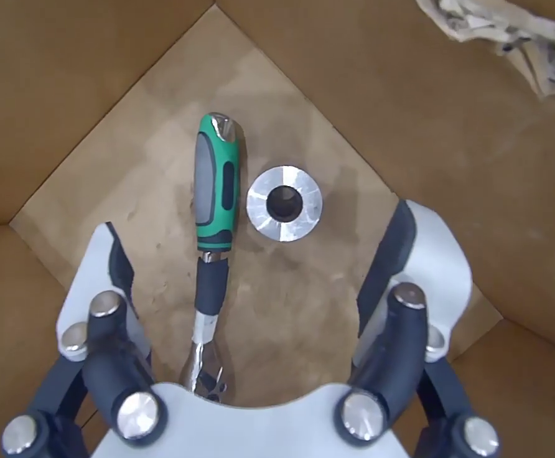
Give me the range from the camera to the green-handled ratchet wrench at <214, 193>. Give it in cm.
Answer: I'd say 17.3 centimetres.
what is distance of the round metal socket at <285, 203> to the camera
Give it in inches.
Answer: The depth is 7.8 inches.
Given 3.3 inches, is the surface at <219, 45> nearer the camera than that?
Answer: no
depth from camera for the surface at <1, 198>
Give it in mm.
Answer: 181 millimetres, roughly.
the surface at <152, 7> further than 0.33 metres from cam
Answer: no
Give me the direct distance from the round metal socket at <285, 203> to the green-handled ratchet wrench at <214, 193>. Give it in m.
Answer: roughly 0.049 metres
